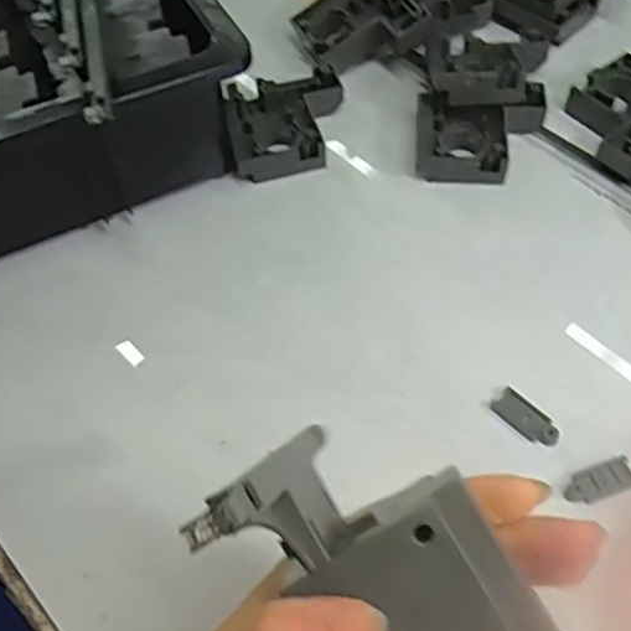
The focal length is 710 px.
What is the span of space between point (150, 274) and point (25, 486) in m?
0.134

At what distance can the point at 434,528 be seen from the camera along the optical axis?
0.181 m

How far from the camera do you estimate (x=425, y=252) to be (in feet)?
1.381

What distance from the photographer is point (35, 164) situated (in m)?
0.387

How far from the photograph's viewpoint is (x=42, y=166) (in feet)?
1.291

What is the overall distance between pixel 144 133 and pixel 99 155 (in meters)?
0.029

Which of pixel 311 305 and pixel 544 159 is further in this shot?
pixel 544 159

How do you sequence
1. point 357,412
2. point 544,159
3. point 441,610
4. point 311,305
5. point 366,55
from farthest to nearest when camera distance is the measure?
point 366,55, point 544,159, point 311,305, point 357,412, point 441,610

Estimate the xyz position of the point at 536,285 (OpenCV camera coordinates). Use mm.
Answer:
(125, -17, 403)

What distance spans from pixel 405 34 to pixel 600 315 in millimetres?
230

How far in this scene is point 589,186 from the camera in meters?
0.445

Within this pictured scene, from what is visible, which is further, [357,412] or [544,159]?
[544,159]

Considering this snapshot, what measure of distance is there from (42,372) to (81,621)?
0.143 meters

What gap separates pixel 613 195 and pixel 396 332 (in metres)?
0.173

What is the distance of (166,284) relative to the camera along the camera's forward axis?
0.413 meters

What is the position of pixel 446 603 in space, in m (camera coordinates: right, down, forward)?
(0.034, 0.074, 0.181)

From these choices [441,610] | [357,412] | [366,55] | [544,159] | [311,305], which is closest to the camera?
[441,610]

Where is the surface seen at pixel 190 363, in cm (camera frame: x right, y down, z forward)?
(-6.8, 2.7, 39.2)

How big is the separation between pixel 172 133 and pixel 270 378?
0.151 m

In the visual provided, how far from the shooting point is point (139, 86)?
15.12 inches

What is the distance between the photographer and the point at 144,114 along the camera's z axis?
0.385 metres

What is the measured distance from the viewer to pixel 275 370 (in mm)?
382
